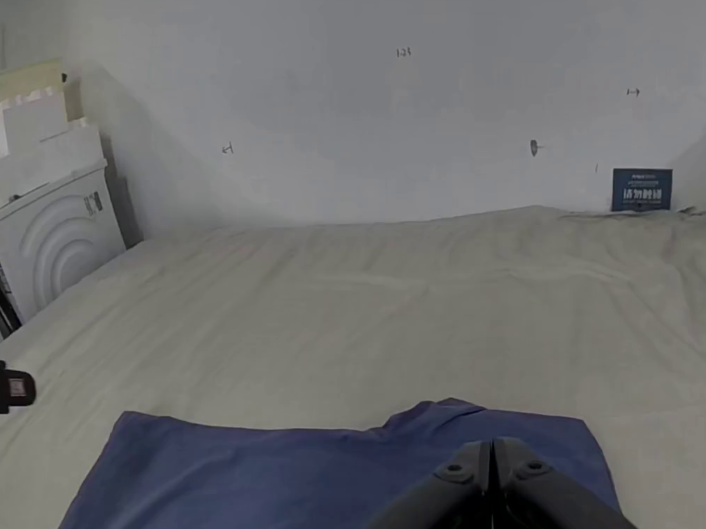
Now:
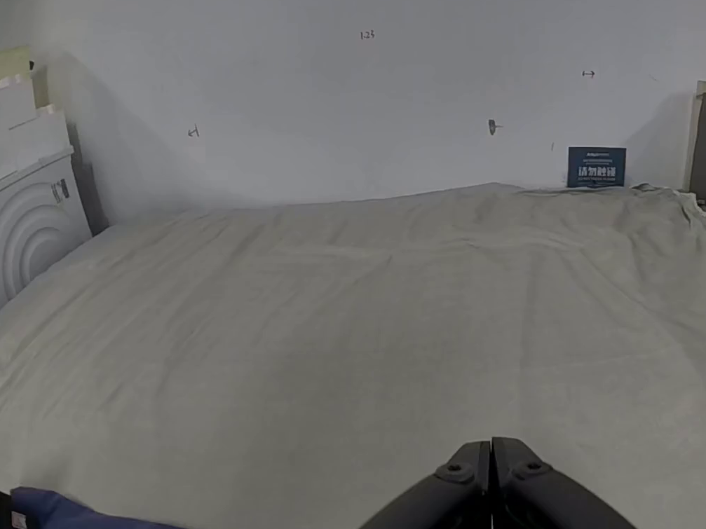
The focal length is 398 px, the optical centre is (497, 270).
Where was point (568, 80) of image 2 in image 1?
[612, 99]
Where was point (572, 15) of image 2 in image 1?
[615, 30]
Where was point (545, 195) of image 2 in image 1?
[588, 220]
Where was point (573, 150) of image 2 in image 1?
[618, 172]
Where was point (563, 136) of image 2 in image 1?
[607, 157]
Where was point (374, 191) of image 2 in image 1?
[411, 213]
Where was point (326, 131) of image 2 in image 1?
[362, 150]
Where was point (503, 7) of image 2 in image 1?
[543, 22]
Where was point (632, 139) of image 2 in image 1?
[678, 160]
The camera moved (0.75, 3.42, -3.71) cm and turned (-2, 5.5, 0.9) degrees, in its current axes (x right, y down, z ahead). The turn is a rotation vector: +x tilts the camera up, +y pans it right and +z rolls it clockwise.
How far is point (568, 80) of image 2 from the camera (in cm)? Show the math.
Match in image 1: (612, 99)
Lens distortion: too large to triangulate
Estimated depth: about 101.9 cm
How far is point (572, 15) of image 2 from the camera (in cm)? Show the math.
Match in image 1: (615, 30)
Lens distortion: too large to triangulate
Estimated depth: about 92.9 cm
